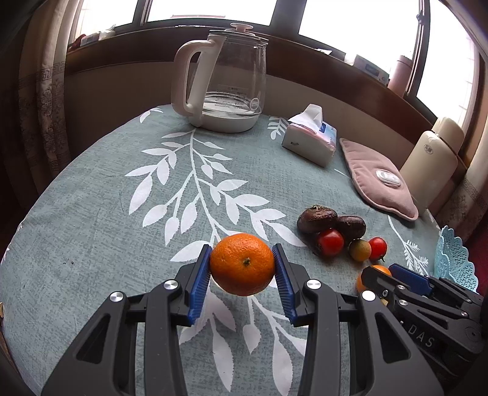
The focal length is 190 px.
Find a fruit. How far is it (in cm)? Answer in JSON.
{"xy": [241, 260], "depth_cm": 9.8}
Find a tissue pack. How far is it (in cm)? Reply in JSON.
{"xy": [309, 136], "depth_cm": 29.2}
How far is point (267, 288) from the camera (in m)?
0.140
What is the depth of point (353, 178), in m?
0.278
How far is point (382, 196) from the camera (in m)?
0.250
